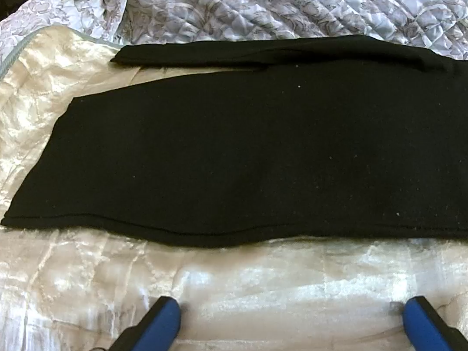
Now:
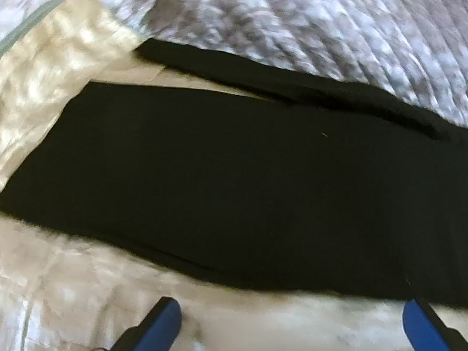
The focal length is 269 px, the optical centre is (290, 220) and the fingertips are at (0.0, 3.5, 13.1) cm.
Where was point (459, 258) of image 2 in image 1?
[467, 186]
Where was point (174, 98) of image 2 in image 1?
[153, 91]
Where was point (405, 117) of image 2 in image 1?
[388, 55]
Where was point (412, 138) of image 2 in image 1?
[401, 74]
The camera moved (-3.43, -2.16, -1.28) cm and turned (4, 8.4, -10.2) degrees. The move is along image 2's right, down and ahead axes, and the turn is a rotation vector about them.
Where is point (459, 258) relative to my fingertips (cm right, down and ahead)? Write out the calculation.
Same point in image 1: (467, 186)
Lens distortion: too large to triangulate
Estimated depth ≈ 16.3 cm
Right of the camera ≈ 12.0 cm
Down from the camera ≈ 2.7 cm
Offset = (right, down, depth) - fingertips = (12.0, 2.7, 16.3) - (0.0, 3.5, 13.1) = (12.0, -0.8, 3.2) cm
If I closed now, would that point be between the fingertips? no
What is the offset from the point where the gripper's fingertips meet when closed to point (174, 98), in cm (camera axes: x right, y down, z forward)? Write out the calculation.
Same point in image 1: (153, 91)
Lens distortion: too large to triangulate
Estimated depth ≈ 19.7 cm
Right of the camera ≈ -9.9 cm
Down from the camera ≈ -10.4 cm
Offset = (right, down, depth) - fingertips = (-9.9, -10.4, 19.7) - (0.0, 3.5, 13.1) = (-9.9, -13.9, 6.6) cm
If I closed now, would that point be between the fingertips? no
